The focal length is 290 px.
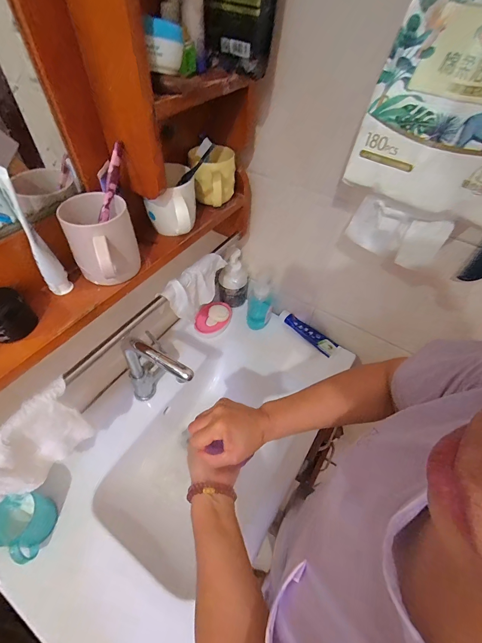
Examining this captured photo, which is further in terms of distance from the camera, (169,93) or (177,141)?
(177,141)

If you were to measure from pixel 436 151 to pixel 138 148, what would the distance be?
0.378m

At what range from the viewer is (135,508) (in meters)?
0.621

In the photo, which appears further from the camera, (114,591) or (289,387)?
(289,387)

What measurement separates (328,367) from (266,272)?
30.6 centimetres

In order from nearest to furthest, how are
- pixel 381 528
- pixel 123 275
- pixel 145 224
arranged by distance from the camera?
pixel 381 528, pixel 123 275, pixel 145 224

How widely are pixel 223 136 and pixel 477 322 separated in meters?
0.602

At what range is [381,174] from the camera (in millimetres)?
418

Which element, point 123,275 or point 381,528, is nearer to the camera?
point 381,528

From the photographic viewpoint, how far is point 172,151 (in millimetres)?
558

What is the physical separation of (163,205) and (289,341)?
1.714 ft

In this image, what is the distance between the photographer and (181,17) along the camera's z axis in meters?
0.383

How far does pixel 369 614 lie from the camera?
0.632 ft

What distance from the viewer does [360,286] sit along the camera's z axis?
711 mm

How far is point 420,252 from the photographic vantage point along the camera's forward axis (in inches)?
17.12

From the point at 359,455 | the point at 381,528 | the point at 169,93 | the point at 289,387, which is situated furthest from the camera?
the point at 289,387

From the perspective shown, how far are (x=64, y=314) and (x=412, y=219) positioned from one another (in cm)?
52.2

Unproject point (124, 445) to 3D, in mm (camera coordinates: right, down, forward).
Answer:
(-263, 282, 666)

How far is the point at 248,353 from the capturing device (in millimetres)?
821

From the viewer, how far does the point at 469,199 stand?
1.223 feet

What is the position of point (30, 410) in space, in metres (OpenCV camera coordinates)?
(-0.291, 0.123, 0.406)

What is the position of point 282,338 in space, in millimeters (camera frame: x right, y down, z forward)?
(119, 50, 847)

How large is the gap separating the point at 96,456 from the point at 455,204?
2.537ft
